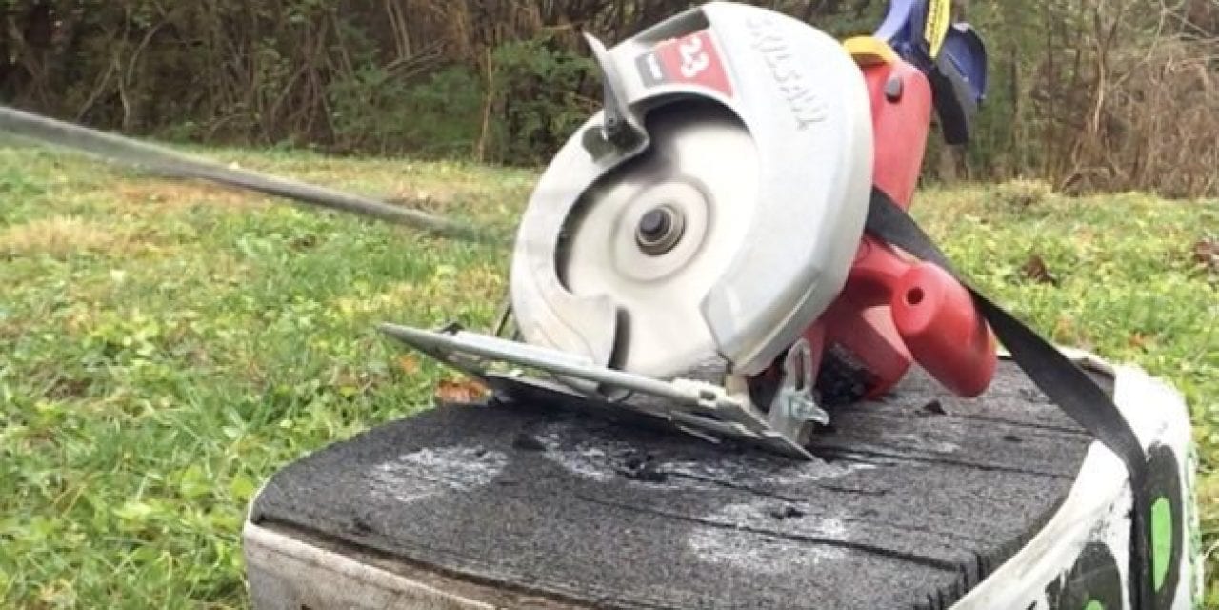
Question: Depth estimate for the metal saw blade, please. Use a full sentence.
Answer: The metal saw blade has a depth from the camera of 5 feet.

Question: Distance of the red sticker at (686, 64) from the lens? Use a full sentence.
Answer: The camera's distance to the red sticker at (686, 64) comes out to 5 feet.

